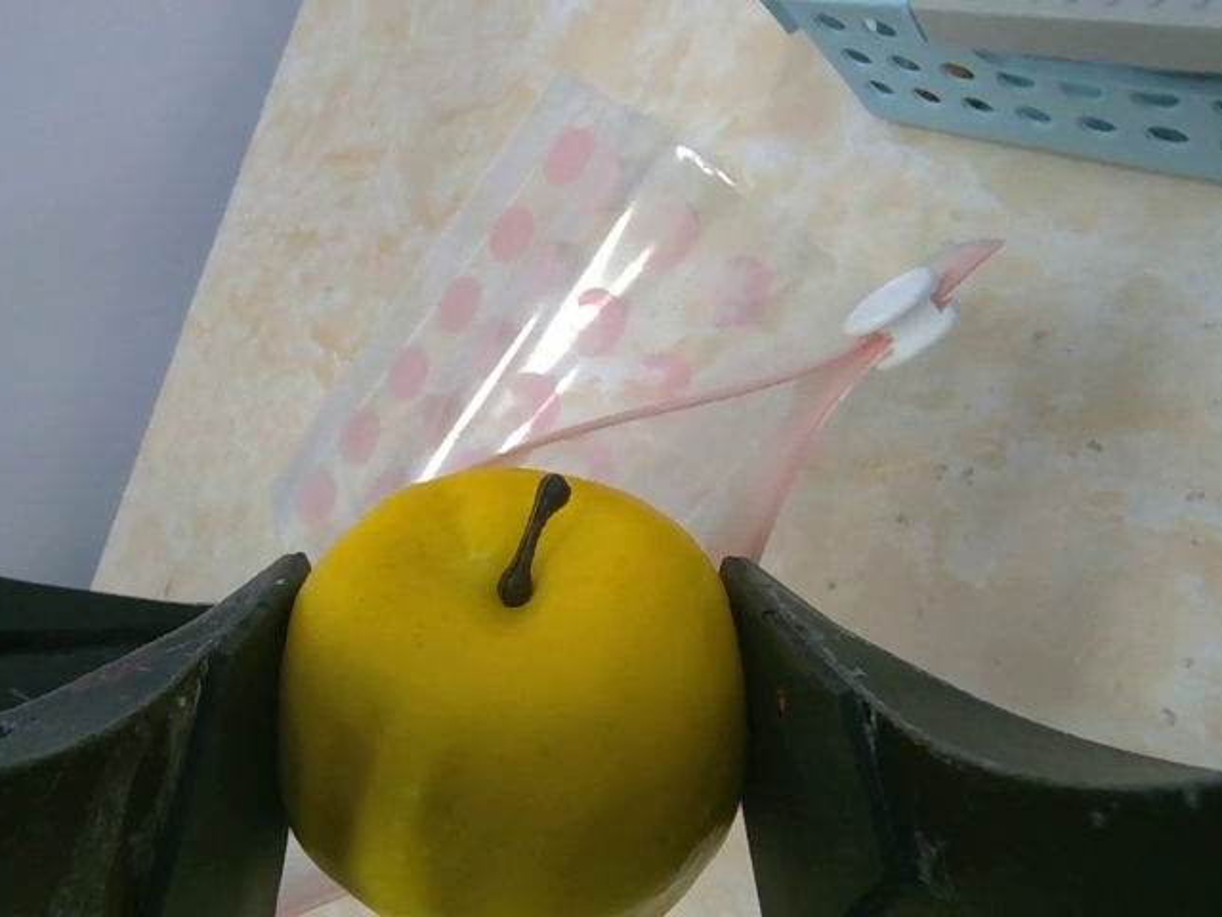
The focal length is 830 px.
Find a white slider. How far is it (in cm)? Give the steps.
Location: (900, 314)
Opposite edges: (880, 289), (924, 349)
Apparent size = √((924 − 880)² + (349 − 289)²) = 74 px
Real size ≈ 2.1 cm
Depth = focal length × real size / apparent size = 830 × 2.1 / 74 = 23.6 cm
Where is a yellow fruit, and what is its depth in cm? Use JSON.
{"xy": [510, 753], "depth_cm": 9.8}
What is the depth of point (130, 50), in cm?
58.3
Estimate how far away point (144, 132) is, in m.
0.60
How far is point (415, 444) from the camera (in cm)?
36.7
